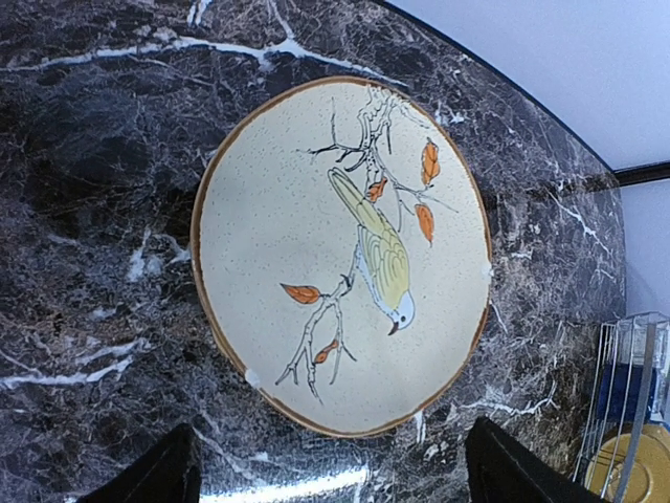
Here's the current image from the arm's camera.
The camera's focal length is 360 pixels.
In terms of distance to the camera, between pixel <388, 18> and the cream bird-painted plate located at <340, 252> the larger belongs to pixel <388, 18>.
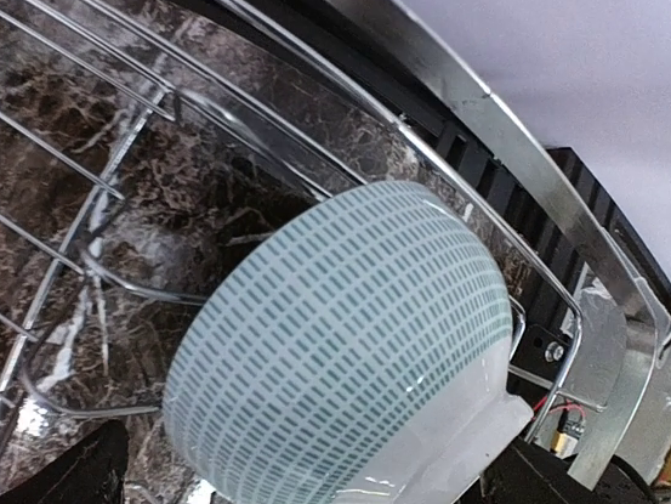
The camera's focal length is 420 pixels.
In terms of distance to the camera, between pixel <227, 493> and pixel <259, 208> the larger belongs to pixel <259, 208>.
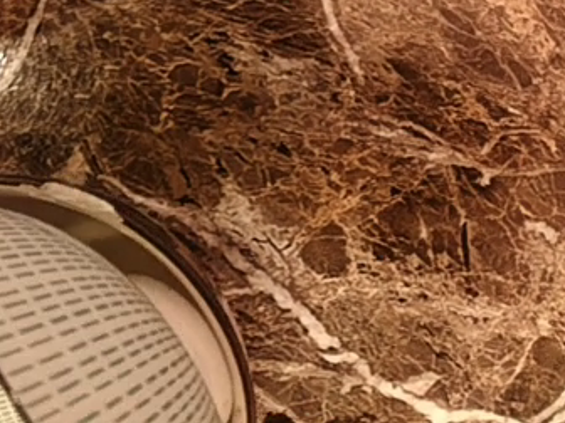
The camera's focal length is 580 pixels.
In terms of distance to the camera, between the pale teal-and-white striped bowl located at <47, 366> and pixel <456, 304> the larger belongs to pixel <456, 304>.
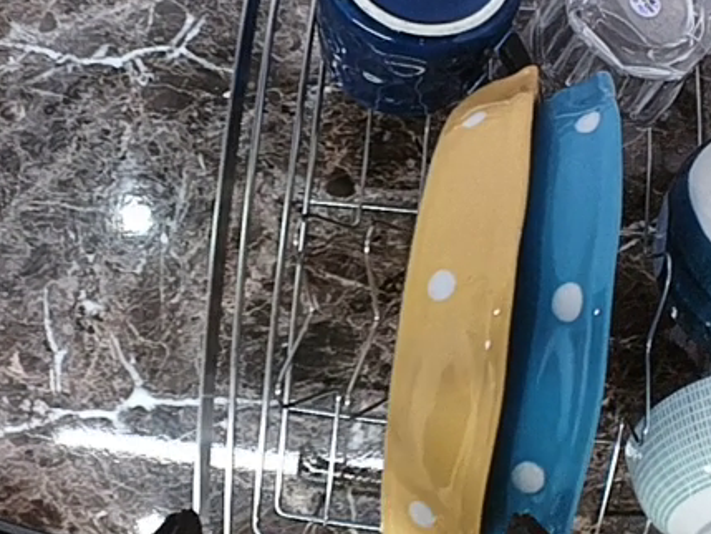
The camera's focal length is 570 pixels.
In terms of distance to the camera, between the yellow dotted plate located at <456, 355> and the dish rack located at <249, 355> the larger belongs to the dish rack.
